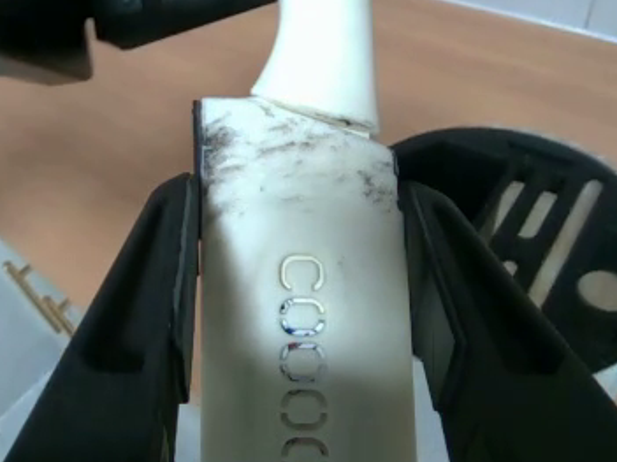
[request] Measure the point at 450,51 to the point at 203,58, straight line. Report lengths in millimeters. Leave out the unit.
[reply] 326
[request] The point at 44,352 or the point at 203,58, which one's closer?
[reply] point at 203,58
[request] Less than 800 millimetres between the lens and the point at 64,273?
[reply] yes
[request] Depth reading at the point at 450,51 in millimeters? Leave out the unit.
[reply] 692
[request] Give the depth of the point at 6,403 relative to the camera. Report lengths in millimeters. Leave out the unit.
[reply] 1189
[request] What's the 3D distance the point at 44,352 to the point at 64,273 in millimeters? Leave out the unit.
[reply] 787
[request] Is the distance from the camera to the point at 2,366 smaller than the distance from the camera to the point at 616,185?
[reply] no
